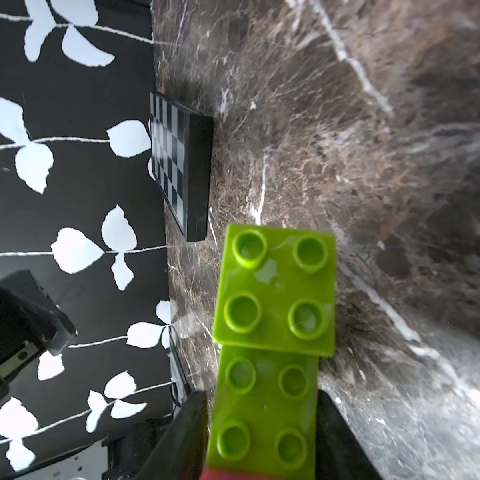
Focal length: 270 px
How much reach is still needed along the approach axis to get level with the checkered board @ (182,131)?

26.2 cm or so.

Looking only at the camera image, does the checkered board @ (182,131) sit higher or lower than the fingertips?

In the camera image, the checkered board @ (182,131) appears higher than the fingertips.

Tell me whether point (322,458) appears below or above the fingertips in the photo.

Point (322,458) appears below the fingertips in the photo.

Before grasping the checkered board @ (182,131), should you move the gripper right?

no

